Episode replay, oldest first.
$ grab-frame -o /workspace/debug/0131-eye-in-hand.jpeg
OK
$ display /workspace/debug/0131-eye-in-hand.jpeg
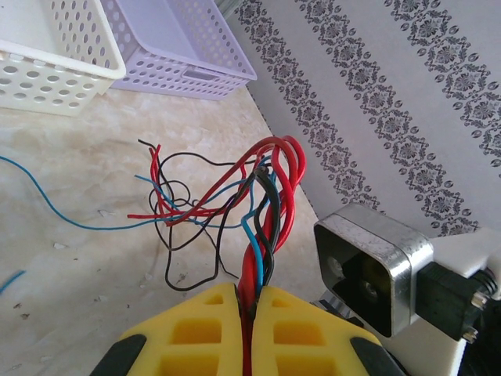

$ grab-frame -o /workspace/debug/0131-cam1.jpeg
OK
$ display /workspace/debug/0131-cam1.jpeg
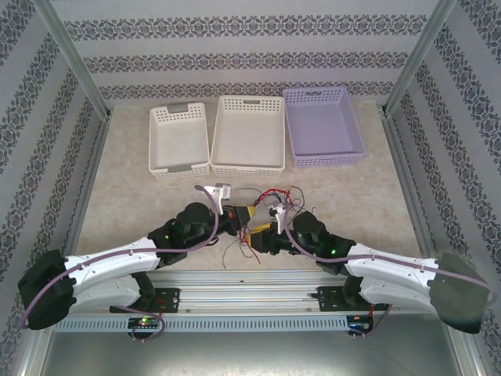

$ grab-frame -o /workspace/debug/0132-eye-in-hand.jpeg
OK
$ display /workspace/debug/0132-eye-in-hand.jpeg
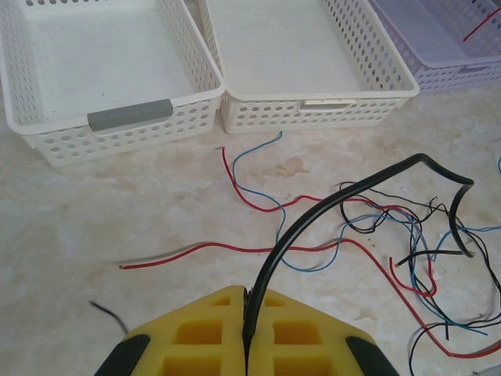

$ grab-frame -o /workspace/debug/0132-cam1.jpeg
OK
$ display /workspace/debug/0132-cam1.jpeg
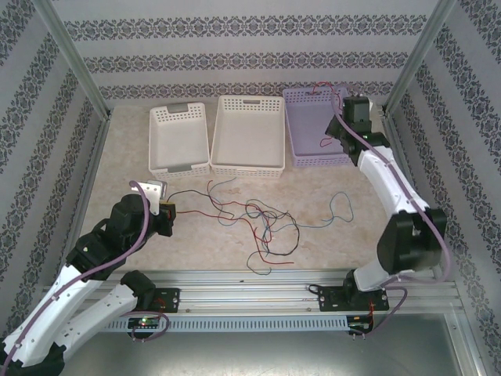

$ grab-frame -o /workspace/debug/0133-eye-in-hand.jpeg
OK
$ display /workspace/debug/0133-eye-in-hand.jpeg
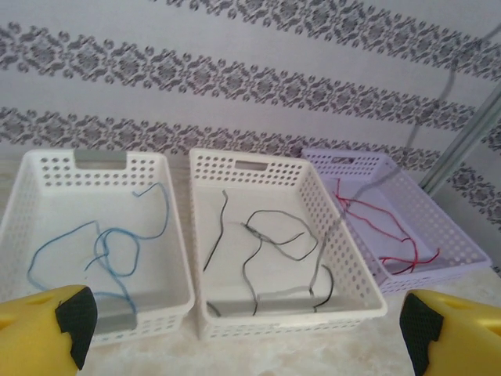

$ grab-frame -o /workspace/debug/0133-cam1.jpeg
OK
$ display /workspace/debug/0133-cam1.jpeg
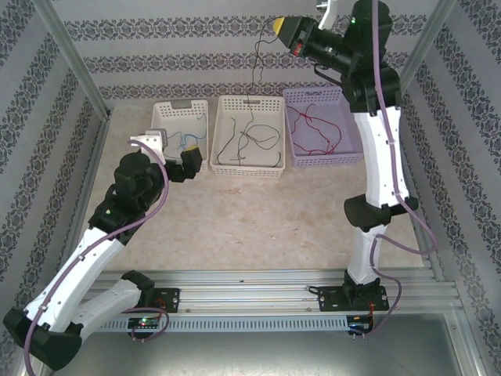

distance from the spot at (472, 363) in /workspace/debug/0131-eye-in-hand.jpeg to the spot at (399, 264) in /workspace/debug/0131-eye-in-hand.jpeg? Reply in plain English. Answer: About 0.11 m apart.
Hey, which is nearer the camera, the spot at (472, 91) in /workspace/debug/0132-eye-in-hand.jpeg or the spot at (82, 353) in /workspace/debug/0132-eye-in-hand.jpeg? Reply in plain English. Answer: The spot at (82, 353) in /workspace/debug/0132-eye-in-hand.jpeg is closest.
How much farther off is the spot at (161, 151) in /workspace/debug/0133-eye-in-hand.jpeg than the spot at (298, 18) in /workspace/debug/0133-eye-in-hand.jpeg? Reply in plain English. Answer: The spot at (161, 151) in /workspace/debug/0133-eye-in-hand.jpeg is 0.11 m farther back.
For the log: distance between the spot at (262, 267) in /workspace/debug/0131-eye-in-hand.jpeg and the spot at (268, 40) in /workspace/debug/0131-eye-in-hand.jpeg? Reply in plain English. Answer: About 0.74 m.
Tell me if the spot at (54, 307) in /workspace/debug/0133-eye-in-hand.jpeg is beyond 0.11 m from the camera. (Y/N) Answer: N
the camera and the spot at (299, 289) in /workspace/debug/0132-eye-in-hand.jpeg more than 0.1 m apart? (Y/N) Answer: Y
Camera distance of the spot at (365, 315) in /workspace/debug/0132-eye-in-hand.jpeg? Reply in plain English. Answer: Estimated at 0.33 m.
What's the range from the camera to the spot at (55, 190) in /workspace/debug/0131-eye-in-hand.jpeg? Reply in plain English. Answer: The camera is 0.26 m from the spot at (55, 190) in /workspace/debug/0131-eye-in-hand.jpeg.
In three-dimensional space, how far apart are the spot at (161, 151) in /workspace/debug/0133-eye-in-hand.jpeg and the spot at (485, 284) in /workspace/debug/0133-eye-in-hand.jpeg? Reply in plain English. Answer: Around 0.71 m, point to point.
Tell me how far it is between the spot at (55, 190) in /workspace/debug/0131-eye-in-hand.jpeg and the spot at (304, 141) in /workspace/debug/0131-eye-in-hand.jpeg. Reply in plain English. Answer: About 0.55 m apart.
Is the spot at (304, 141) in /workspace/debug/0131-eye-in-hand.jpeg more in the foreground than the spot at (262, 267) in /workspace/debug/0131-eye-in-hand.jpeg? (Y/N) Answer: N
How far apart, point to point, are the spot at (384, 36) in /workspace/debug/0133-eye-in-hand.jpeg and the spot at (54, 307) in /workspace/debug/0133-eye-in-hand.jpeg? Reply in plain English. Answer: ~0.66 m
